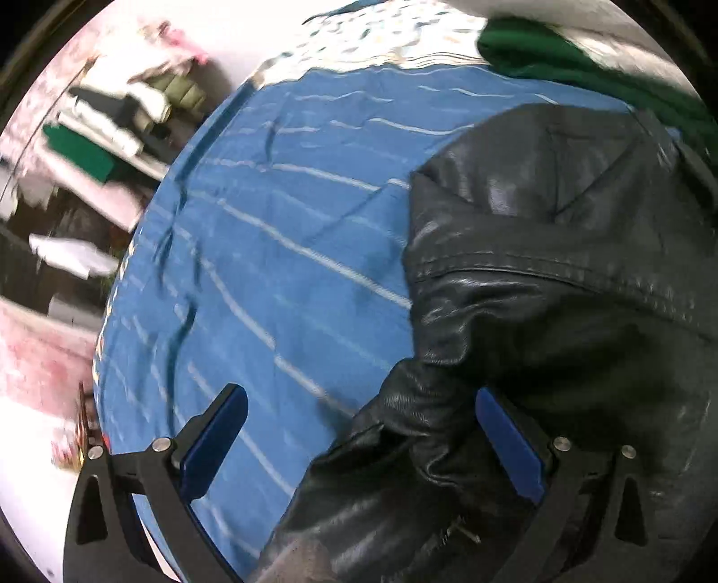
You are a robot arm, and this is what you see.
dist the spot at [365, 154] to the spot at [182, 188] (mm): 366
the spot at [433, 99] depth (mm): 187
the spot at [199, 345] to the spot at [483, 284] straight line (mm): 217
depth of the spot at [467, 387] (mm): 102
